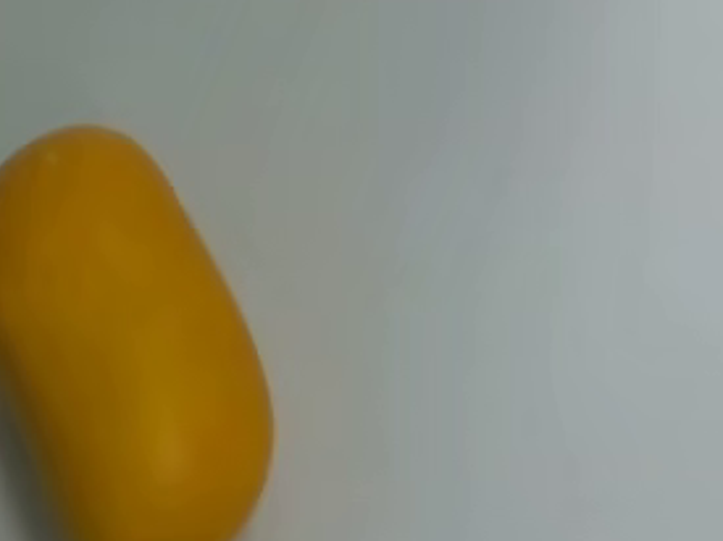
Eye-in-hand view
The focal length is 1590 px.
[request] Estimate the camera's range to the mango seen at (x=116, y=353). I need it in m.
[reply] around 0.285m
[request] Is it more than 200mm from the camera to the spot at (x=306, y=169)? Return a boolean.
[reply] true
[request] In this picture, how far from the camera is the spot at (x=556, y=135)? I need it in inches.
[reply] around 14.4in
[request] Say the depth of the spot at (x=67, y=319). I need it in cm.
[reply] around 28.6cm
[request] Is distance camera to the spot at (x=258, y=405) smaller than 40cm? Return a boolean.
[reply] true
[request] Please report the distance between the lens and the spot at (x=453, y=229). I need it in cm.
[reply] around 35.3cm
